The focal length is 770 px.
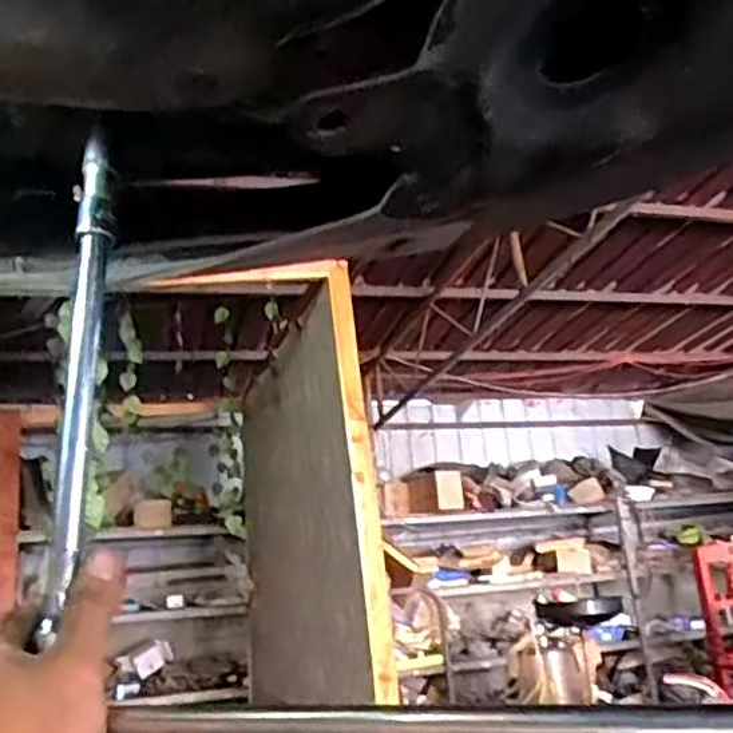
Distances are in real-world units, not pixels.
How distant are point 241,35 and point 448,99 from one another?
0.288ft

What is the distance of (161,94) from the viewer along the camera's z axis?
331 mm

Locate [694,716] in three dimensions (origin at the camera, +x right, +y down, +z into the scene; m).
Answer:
(0.098, 0.104, 0.229)

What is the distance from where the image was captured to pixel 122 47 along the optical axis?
0.315 meters

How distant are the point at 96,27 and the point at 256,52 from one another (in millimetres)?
64

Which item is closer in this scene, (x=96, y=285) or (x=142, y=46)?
(x=142, y=46)

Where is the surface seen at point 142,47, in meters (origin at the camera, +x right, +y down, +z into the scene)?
(-0.091, -0.130, 0.313)

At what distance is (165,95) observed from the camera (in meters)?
0.331

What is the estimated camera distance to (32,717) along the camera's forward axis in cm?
30.4

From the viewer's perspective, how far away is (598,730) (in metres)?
0.239

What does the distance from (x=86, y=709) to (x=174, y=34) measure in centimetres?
27.4

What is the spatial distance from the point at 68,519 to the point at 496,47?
0.286 m

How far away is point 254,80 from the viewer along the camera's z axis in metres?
0.323

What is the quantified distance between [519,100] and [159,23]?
14.9 cm

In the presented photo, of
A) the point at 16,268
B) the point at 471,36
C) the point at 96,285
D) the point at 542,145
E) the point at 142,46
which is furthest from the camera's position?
the point at 16,268

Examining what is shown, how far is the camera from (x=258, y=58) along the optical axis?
0.317 meters

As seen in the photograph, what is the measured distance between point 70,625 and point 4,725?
1.93 inches

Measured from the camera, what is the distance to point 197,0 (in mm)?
301

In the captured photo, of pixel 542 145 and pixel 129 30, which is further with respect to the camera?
pixel 542 145

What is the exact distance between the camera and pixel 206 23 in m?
0.306

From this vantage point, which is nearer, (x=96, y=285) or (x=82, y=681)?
(x=82, y=681)

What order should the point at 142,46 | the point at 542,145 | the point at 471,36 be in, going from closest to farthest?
the point at 471,36 < the point at 142,46 < the point at 542,145

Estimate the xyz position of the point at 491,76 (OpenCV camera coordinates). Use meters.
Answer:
(0.049, -0.113, 0.301)
